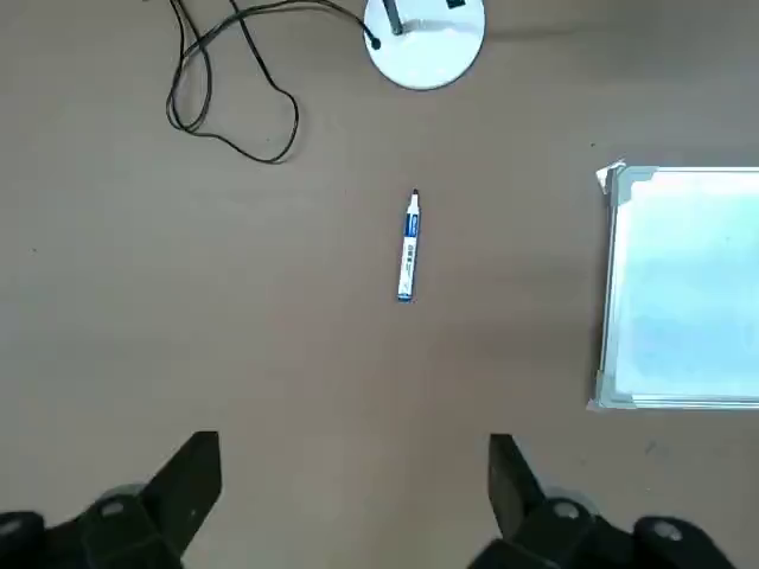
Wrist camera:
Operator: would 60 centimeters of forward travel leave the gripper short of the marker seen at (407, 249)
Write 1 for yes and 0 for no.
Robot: 0
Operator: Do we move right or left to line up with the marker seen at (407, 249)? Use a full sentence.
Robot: Relative to the end effector, the marker seen at (407, 249) falls on the right.
